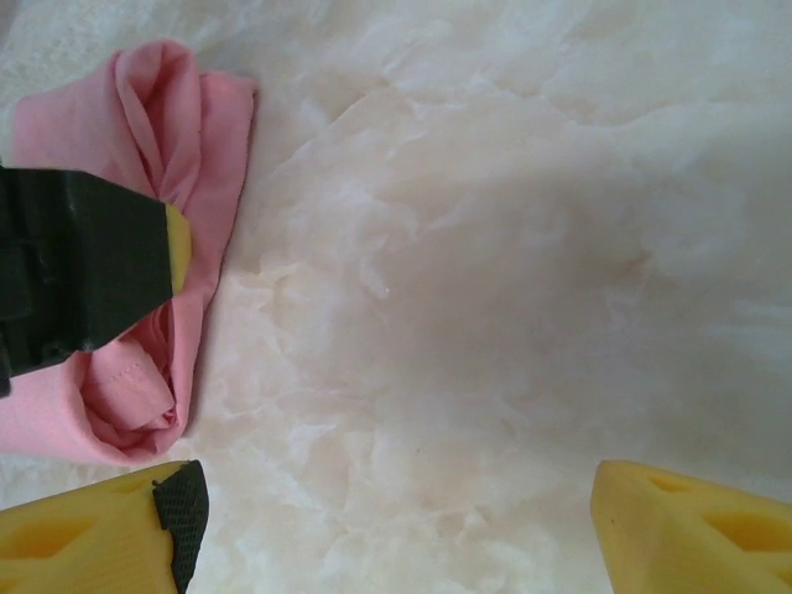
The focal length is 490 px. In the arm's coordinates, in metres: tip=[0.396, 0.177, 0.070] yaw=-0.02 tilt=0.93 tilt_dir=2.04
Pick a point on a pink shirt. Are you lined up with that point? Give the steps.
Pink shirt: at (186, 124)
Going straight down, the gripper lands at: (503, 481)
Gap right in the picture ≈ -0.134 m
Gap up in the picture ≈ 0.160 m
Picture right, in the arm's axes = (cos(yaw), sin(yaw)) = (cos(-0.02), sin(-0.02)) = (1.000, -0.020)
Picture up, in the arm's axes = (-sin(yaw), cos(yaw)) = (0.020, 1.000)
Move = gap right · picture right + gap up · picture up = -0.134 · (1.000, -0.020) + 0.160 · (0.020, 1.000) = (-0.131, 0.163) m
New position = tip + move = (0.396, 0.177) + (-0.131, 0.163) = (0.265, 0.340) m
Distance to move = √((-0.131)² + 0.163²) = 0.209 m
Lined up (within 0.02 m)? 0.209 ≥ 0.02, so no
